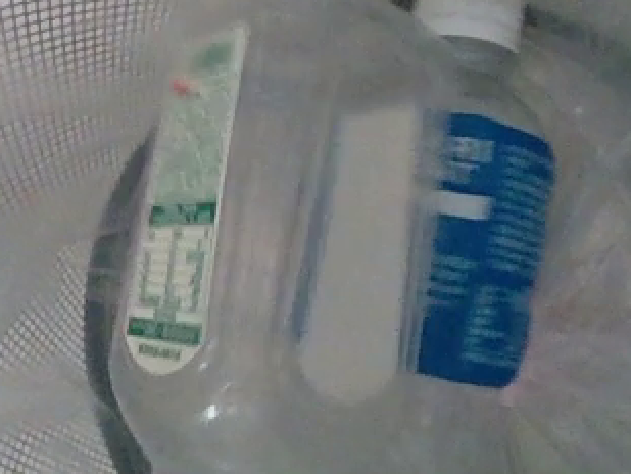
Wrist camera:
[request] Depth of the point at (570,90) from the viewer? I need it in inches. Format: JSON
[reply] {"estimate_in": 10.6}
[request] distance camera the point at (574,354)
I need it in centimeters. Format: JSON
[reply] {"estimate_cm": 26.9}
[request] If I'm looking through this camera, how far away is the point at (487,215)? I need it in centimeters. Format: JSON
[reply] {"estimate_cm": 21.4}
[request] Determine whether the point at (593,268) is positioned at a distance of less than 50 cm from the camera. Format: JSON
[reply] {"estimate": true}
